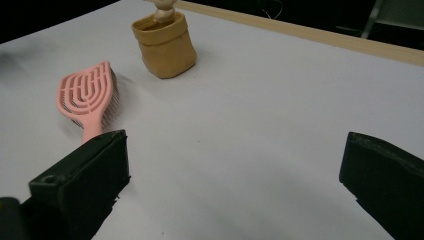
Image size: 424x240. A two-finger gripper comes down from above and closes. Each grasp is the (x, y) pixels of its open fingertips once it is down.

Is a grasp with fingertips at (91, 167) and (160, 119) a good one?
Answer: No

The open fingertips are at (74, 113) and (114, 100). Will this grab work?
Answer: No

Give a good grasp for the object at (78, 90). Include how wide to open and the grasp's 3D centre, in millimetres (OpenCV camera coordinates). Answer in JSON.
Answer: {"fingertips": [[60, 117], [127, 96]], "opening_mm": 90, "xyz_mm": [-159, -18, 295]}

